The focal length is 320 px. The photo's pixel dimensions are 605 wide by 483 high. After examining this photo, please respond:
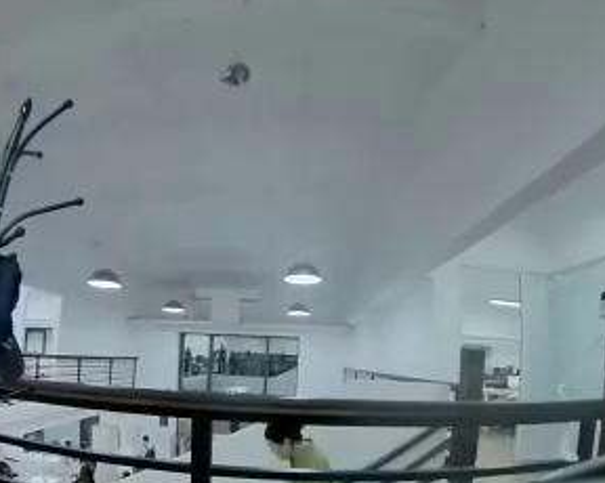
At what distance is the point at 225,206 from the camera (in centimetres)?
462.9

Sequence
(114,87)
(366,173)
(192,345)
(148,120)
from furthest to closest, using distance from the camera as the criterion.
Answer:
(192,345) > (366,173) > (148,120) > (114,87)

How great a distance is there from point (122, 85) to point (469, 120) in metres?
2.999

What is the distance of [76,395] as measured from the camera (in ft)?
2.562

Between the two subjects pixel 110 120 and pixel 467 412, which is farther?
pixel 110 120

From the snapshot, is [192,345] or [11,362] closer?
[11,362]

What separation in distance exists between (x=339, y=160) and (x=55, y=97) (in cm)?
306.7

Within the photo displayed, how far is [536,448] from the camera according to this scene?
105.77 inches

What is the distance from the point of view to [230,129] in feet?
11.355

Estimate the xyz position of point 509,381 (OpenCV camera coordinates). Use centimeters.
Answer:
(265.9, 157.9, 335.0)

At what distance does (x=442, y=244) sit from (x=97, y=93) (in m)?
3.566

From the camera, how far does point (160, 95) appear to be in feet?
9.830

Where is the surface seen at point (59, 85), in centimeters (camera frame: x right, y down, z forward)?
(-222.5, -166.5, 263.6)

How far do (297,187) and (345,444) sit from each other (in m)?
3.161

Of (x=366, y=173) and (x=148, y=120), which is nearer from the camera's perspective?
(x=148, y=120)

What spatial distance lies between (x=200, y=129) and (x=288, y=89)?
40.74 inches

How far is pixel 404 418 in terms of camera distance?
2.669 feet

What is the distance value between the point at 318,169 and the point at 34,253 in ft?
15.398

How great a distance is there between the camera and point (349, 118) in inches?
131.55

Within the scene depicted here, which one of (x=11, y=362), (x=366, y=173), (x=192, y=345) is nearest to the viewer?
(x=11, y=362)

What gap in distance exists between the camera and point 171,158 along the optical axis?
3762 mm

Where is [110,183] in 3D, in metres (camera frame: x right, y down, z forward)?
(-2.497, -0.891, 3.959)

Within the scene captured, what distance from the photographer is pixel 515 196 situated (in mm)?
1959
